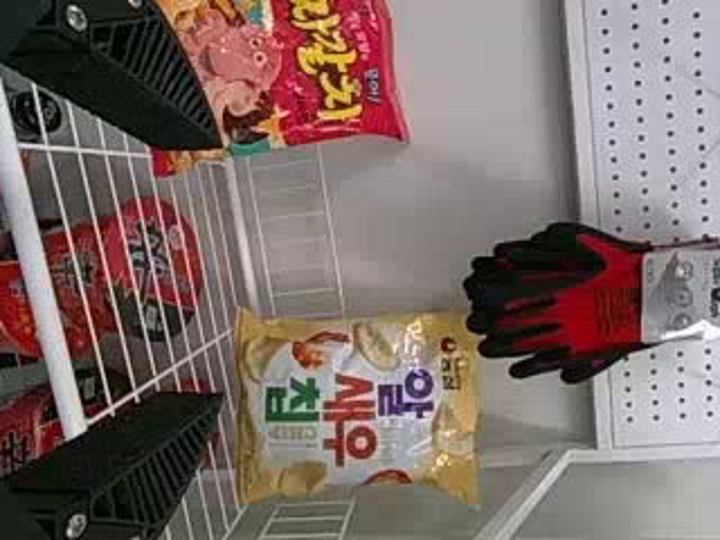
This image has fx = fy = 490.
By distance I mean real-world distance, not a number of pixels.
Let me check the distance from pixel <208, 291> to pixel <444, 109>. Reply in plain English. Straight-line distance, pixel <208, 291> to pixel <444, 109>: 0.317 m.
Let me check the distance from pixel <570, 453> to pixel <95, 370>. Reply in plain English. Straight-line distance, pixel <570, 453> to pixel <95, 370>: 0.508 m.
Let me check the distance from pixel <57, 246> to pixel <493, 77>. Reply in plain English. Straight-line distance, pixel <57, 246> to pixel <493, 77>: 0.436 m.
whether pixel <304, 491> is farther from the viewer than pixel <208, 291>
(Y/N) N.
Checking: how far is pixel <95, 370> from my camera right now? Reply in plain English. Pixel <95, 370> lies at roughly 0.542 m from the camera.
What's the camera depth reading for pixel <570, 453>? Reply in plain English. Looking through the camera, pixel <570, 453> is about 0.488 m away.
Estimate the distance between the camera and pixel <493, 77>. Reply in plain English. Pixel <493, 77> is at a depth of 0.461 m.
